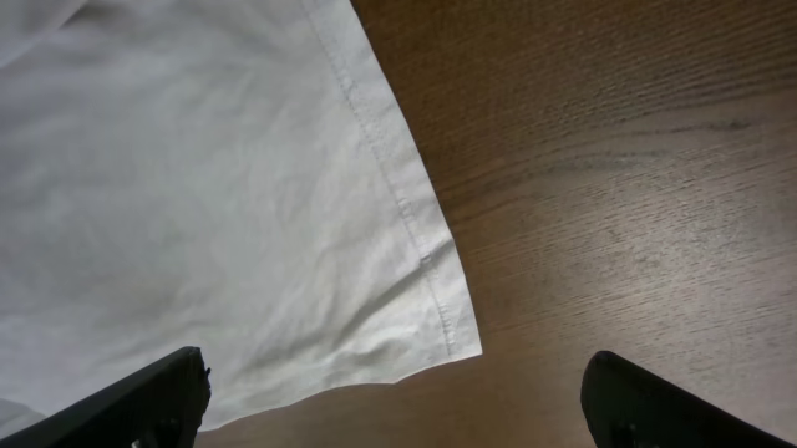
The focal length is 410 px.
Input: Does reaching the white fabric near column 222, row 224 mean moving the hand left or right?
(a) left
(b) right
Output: (a) left
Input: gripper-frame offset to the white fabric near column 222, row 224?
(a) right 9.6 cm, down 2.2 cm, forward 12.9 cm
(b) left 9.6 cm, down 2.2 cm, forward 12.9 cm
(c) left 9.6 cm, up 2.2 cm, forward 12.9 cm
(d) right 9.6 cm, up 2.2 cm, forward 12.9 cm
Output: (b) left 9.6 cm, down 2.2 cm, forward 12.9 cm
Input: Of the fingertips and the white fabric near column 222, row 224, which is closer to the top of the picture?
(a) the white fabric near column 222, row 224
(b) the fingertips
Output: (a) the white fabric near column 222, row 224
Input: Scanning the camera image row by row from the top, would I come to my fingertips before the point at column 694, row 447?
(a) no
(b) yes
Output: (b) yes
